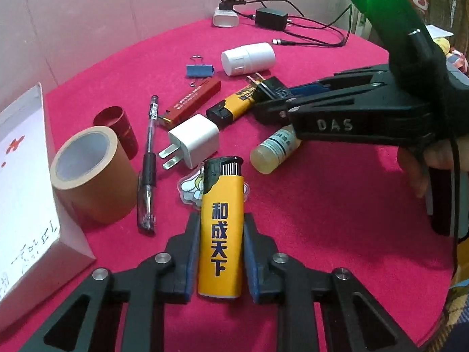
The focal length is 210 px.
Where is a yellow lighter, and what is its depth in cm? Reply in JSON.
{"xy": [222, 185], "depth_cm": 11.5}
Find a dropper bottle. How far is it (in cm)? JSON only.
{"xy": [273, 150], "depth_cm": 13.8}
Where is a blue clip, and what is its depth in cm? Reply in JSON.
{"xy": [200, 71], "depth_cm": 22.8}
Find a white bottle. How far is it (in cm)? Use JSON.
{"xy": [248, 58], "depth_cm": 21.2}
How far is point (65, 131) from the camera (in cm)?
19.3
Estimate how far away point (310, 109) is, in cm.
10.1
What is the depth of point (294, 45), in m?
0.306
